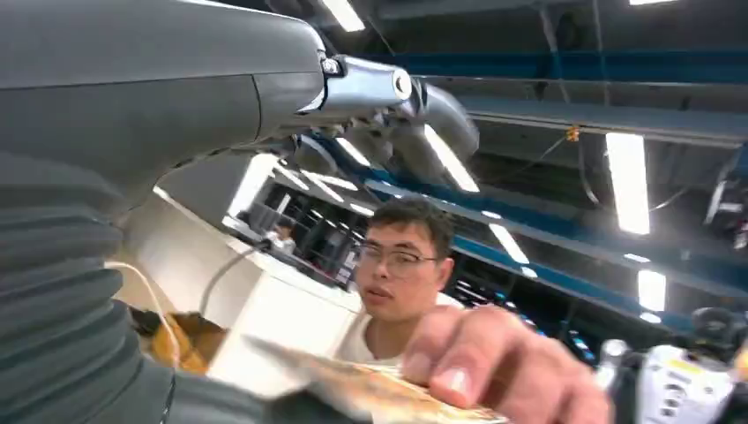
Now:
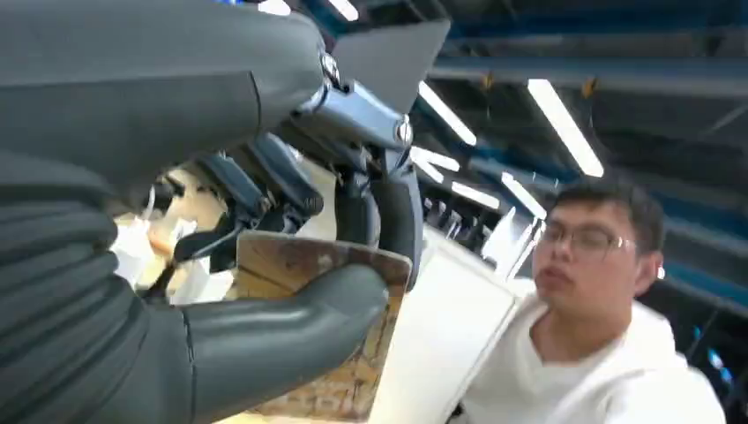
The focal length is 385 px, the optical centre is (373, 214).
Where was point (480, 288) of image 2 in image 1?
[317, 308]
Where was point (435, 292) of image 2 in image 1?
[274, 316]
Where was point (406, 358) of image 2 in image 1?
[253, 376]
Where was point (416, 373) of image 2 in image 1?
[265, 388]
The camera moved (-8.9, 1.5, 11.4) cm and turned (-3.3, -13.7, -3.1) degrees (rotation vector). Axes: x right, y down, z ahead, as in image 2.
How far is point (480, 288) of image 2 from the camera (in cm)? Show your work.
Same point in image 1: (317, 308)
Lens distortion: small
Corrected for the turn = (317, 308) rotated by (3.3, 13.7, 3.1) degrees = (405, 284)
Shift in x = 405 - 480 = -75 px
Pixels from centre = 405 - 373 = 32 px
Depth = (focal length * move right - pixels from centre * move ahead) / shift = (385 * (-8.9) - 32 * 11.4) / (-75) = (-3426.5 - 364.8) / (-75) = -3791.3 / (-75) = 50.6 cm
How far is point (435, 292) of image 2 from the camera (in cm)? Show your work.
Same point in image 1: (274, 316)
Lens distortion: small
Corrected for the turn = (274, 316) rotated by (3.3, 13.7, 3.1) degrees = (364, 287)
Shift in x = 364 - 435 = -71 px
Pixels from centre = 364 - 373 = -9 px
Depth = (focal length * move right - pixels from centre * move ahead) / shift = (385 * (-8.9) - (-9) * 11.4) / (-71) = (-3426.5 - (-102.6)) / (-71) = -3323.9 / (-71) = 46.8 cm
